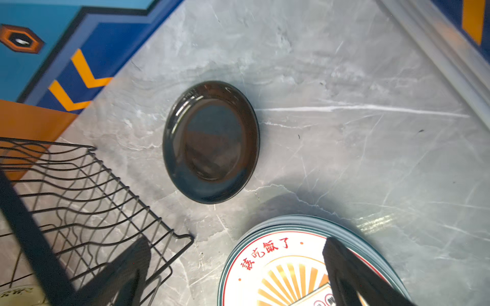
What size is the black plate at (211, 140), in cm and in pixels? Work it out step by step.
Physical size ≈ 15.0 cm
Edges: (211, 81), (211, 203)
Size in pixels = 203 - 81 = 122 px
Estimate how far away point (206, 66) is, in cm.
26.1
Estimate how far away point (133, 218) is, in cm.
30.4
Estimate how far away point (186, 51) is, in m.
0.276
